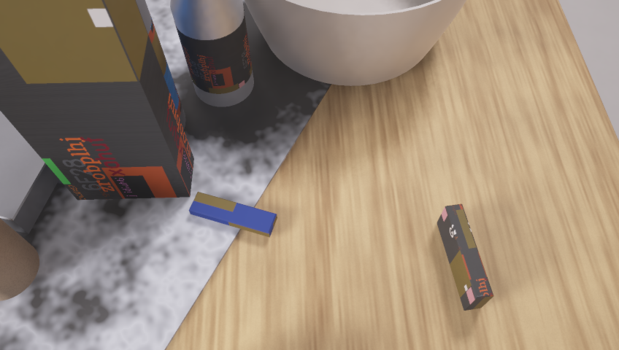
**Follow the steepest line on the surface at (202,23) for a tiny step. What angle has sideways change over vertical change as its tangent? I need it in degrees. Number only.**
20

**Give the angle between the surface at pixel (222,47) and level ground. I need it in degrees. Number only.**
90

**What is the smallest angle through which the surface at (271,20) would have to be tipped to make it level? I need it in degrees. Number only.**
78

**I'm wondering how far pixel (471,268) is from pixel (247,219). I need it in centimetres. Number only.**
13.7

